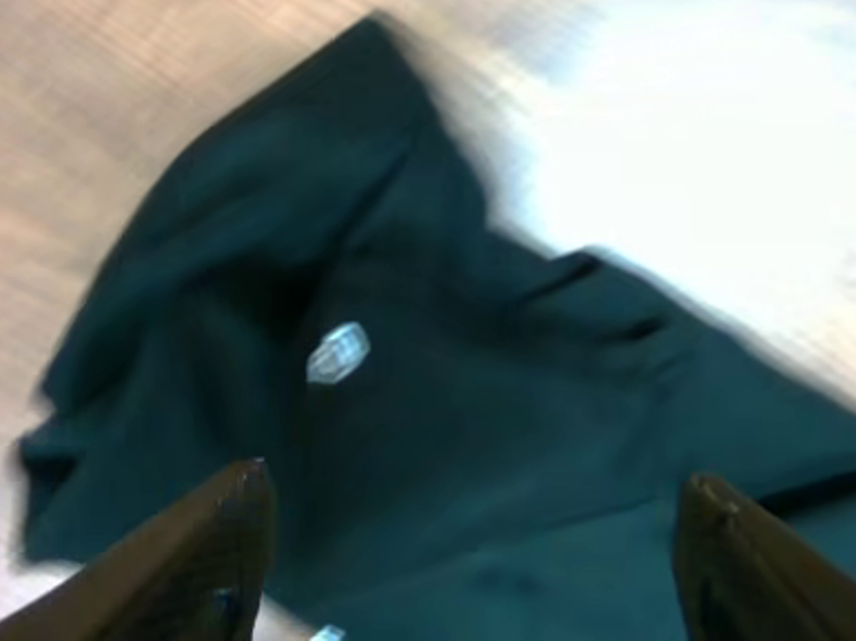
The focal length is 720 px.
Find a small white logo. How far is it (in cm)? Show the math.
Position in the image: (340, 351)
Opposite edges: (311, 382), (363, 330)
Apparent span = √((363 − 311)² + (382 − 330)²) = 74 px
True span ≈ 2.9 cm
Distance from the camera = focal length × true span ÷ apparent span = 720 × 2.9 ÷ 74 = 28.2 cm
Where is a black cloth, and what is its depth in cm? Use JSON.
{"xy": [480, 471], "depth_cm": 29.7}
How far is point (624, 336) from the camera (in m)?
0.306
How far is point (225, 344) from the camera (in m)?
0.260
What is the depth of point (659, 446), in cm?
30.8
